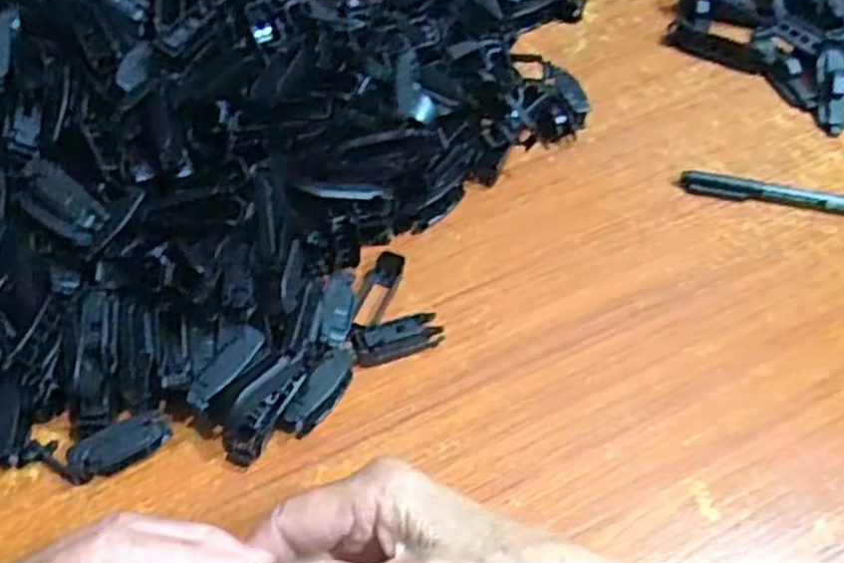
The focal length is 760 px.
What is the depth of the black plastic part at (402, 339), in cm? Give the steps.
Endpoints: (351, 346), (443, 330)
True span ≈ 5.0 cm
Span in pixels = √((443 - 351)² + (346 - 330)²) = 93 px
Distance from the camera = focal length × true span / span in pixels = 760 × 5.0 / 93 = 40.9 cm
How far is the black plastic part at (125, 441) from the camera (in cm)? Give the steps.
Endpoints: (68, 468), (167, 418)
True span ≈ 5.4 cm
Span in pixels = √((167 - 68)² + (468 - 418)²) = 111 px
Distance from the camera = focal length × true span / span in pixels = 760 × 5.4 / 111 = 37.0 cm
